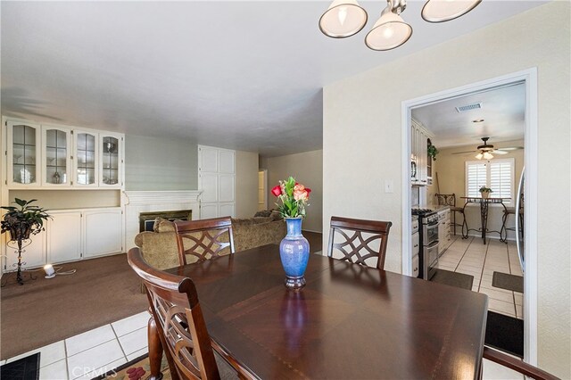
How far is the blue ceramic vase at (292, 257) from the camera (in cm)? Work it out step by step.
Edge pixels: (294, 217), (294, 288)
Physical size ~ 35.8 cm
Apparent size = 288 - 217 = 71 px
Focal length ~ 230 px
Depth = focal length * physical size / apparent size = 230 * 35.8 / 71 = 116.0 cm
